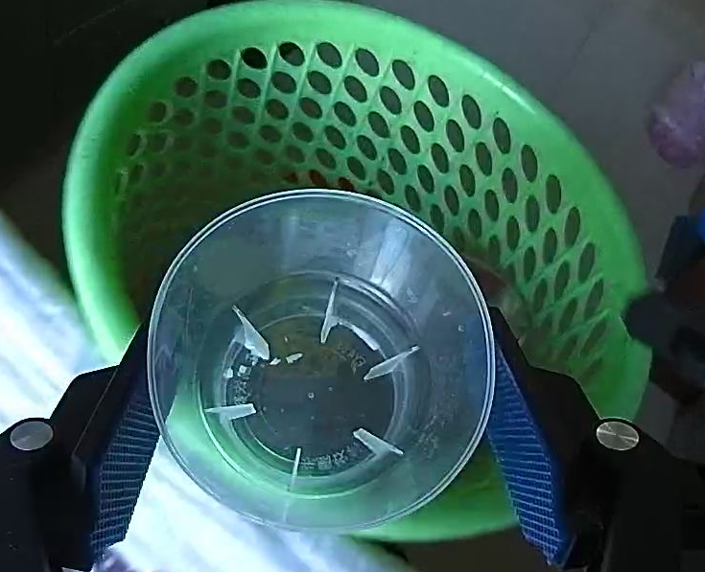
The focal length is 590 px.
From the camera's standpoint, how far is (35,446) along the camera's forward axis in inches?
2.85

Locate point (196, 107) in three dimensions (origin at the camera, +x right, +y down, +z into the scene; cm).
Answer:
(-8.1, -9.1, 29.0)

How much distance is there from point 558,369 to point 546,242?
0.264 feet

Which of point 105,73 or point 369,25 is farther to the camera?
point 105,73

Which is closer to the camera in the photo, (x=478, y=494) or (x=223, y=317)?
(x=223, y=317)

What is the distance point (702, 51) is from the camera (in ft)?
6.805

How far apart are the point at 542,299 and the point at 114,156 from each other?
9.63 inches

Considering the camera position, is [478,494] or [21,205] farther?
[21,205]

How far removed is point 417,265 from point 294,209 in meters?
0.027

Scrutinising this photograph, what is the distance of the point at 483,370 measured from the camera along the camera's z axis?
0.109 meters

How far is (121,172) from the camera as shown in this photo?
23.1cm

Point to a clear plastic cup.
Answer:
[320,366]

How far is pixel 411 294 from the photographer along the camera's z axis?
0.122m

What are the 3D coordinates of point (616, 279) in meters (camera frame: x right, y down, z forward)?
(0.136, 0.001, 0.287)

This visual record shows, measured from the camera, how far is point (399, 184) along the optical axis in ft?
1.295

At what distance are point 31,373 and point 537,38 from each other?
1845 millimetres

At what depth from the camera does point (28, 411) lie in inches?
6.30

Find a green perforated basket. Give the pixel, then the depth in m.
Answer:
(368,87), 0.342 m

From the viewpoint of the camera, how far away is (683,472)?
76 millimetres
